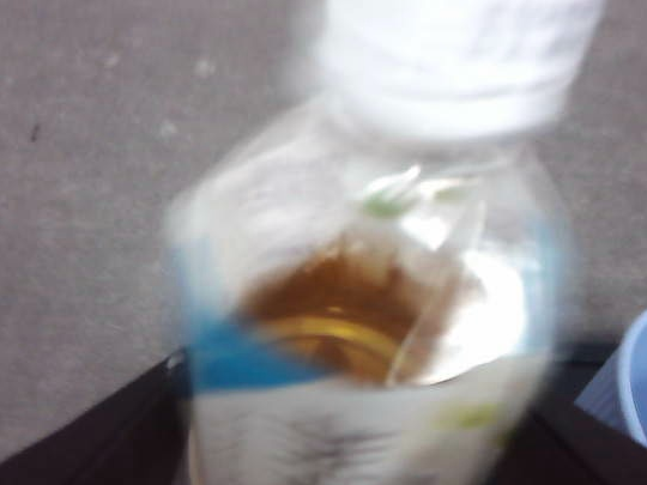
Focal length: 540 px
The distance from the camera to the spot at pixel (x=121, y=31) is 42.9 centimetres.
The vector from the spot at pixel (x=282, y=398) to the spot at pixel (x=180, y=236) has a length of 22.4 centimetres.
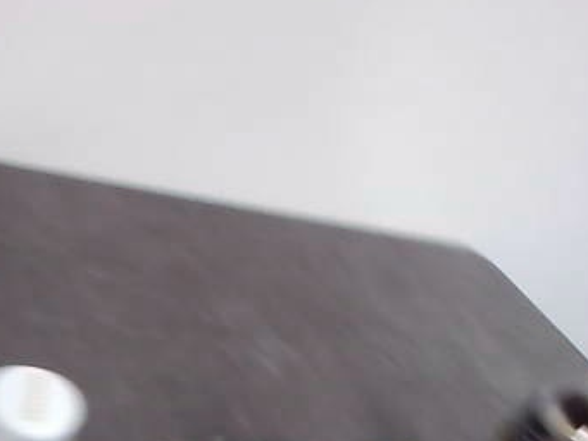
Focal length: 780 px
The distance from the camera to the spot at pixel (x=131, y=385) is 59.1 centimetres.
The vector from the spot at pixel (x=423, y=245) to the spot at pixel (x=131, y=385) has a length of 65.1 centimetres.
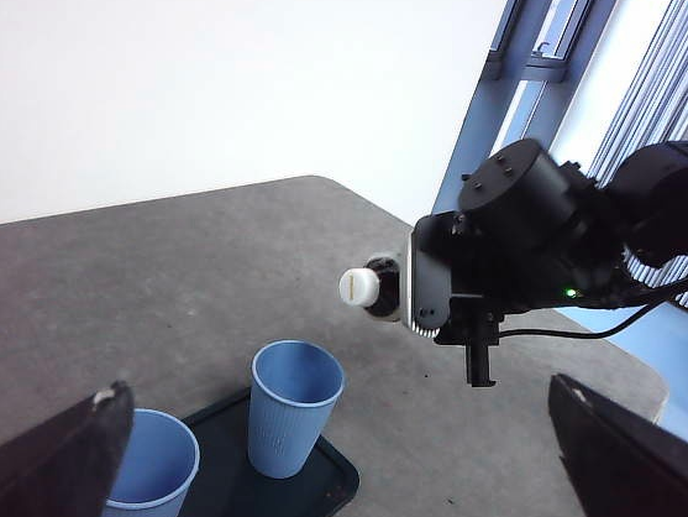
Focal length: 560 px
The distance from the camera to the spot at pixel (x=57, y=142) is 77.1 centimetres.
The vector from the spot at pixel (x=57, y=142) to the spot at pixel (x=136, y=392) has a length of 39.6 centimetres.
